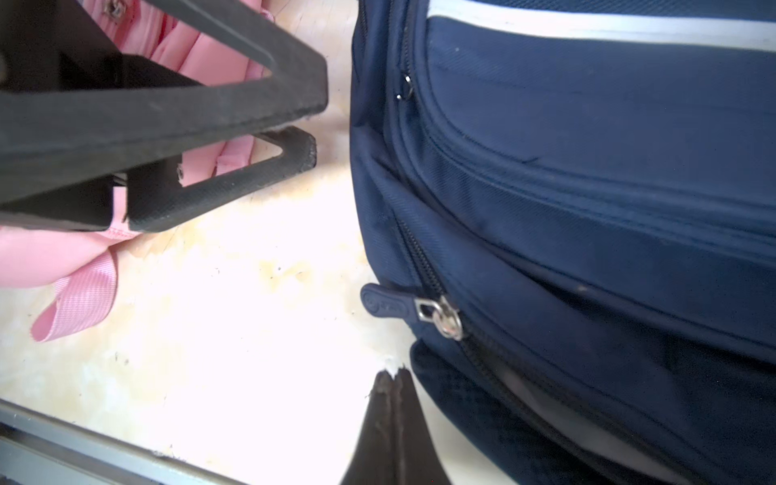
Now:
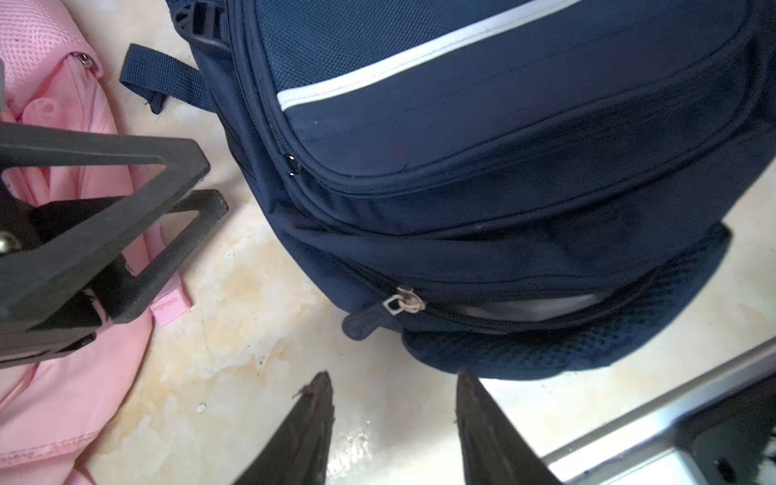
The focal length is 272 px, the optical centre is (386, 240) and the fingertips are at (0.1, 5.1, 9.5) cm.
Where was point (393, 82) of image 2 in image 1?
[577, 48]
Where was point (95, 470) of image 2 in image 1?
[122, 263]
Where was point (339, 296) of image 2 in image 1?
[376, 257]
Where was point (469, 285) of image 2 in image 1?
[526, 352]
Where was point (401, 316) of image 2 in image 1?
[427, 327]
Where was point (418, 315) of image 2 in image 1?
[446, 341]
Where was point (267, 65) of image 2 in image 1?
out of view
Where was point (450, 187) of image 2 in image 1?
[572, 219]
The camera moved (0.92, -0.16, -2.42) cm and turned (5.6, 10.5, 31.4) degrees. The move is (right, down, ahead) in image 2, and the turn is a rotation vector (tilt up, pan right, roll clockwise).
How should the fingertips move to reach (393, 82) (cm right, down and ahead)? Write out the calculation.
Match in image 1: (577, 48)
Lens distortion: small, but non-square pixels can throw off triangulation
Depth by eye ≈ 12.4 cm
Right of the camera ≈ 0.3 cm
Down from the camera ≈ -6.7 cm
From the fingertips = (right, down, depth) - fingertips = (0.3, -6.7, 12.4) - (0.1, 5.1, 9.5) = (0.2, -11.8, 2.9) cm
Would the fingertips close on that exact spot? no
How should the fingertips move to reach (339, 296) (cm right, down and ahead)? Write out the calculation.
Match in image 1: (376, 257)
Lens distortion: small, but non-square pixels can throw off triangulation
Depth by eye ≈ 15.0 cm
Right of the camera ≈ -2.6 cm
Down from the camera ≈ 2.9 cm
From the fingertips = (right, down, depth) - fingertips = (-2.6, 2.9, 15.0) - (0.1, 5.1, 9.5) = (-2.7, -2.2, 5.5) cm
Would the fingertips close on that exact spot? no
